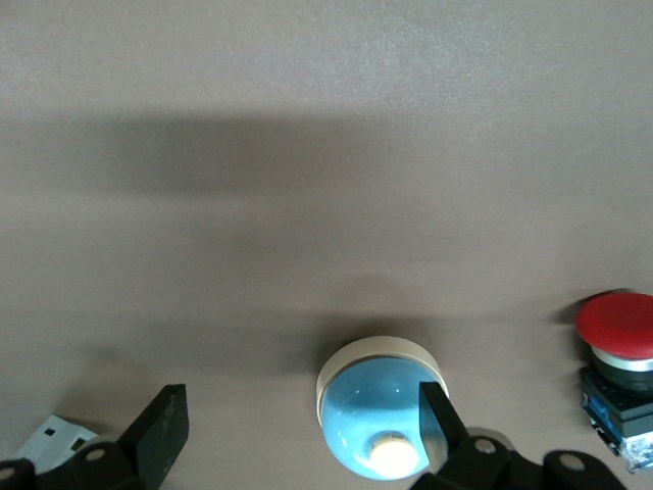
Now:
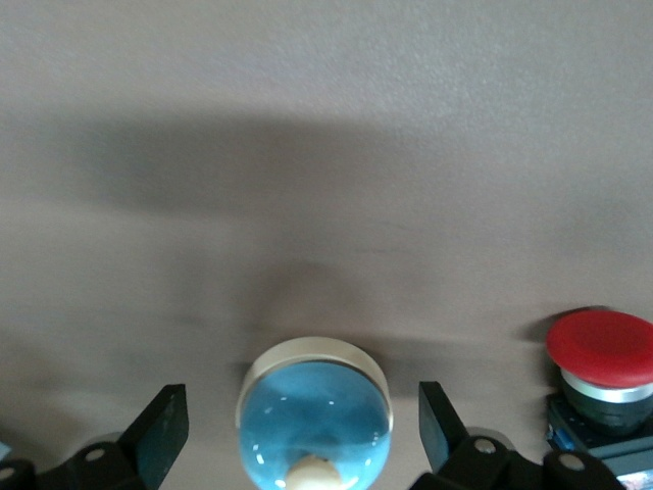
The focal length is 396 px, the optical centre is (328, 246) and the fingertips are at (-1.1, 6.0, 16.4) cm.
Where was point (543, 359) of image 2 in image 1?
[574, 339]
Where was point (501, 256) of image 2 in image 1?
[530, 253]
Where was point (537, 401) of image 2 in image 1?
[571, 374]
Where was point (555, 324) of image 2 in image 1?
[583, 307]
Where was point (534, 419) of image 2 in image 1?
[570, 389]
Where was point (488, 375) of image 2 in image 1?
[526, 354]
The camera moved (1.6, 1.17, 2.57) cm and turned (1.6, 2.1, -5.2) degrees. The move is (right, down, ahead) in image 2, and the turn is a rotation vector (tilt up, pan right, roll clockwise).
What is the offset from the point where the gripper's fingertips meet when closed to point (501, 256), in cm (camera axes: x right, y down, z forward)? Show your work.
Same point in image 1: (530, 253)
Lens distortion: small
Without the rotation = (530, 253) rotated by (-1.6, -2.1, 5.2) degrees = (510, 281)
Parallax in y = 281 - 256 = 25 px
Pixels from centre = 281 - 246 = 35 px
Depth = (focal length · move down - pixels from centre · move ahead) / parallax = (396 · 1.17 - 35 · 2.57) / 25 = (463.32 - 89.95) / 25 = 373.37 / 25 = 14.9 cm
Right of the camera = (x - centre x) · depth / focal length = (501 - 328) · 14.9 / 396 = 6.5 cm
Down from the camera = (y - centre y) · depth / focal length = (256 - 246) · 14.9 / 396 = 0.4 cm
Offset = (right, down, depth) - fingertips = (6.5, 0.4, 14.9) - (-1.1, 6.0, 16.4) = (7.6, -5.6, -1.5) cm
Between the fingers? no
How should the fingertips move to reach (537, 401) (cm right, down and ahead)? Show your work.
Same point in image 1: (571, 374)
Lens distortion: small
Without the rotation = (571, 374) rotated by (-1.6, -2.1, 5.2) degrees = (541, 404)
Parallax in x = 541 - 537 = 4 px, too small to triangulate
Depth ≈ 16.4 cm
Right of the camera = (x - centre x) · depth / focal length = (537 - 328) · 16.4 / 396 = 8.7 cm
Down from the camera = (y - centre y) · depth / focal length = (401 - 246) · 16.4 / 396 = 6.4 cm
Offset = (right, down, depth) - fingertips = (8.7, 6.4, 16.4) - (-1.1, 6.0, 16.4) = (9.8, 0.4, 0.0) cm
Between the fingers? no
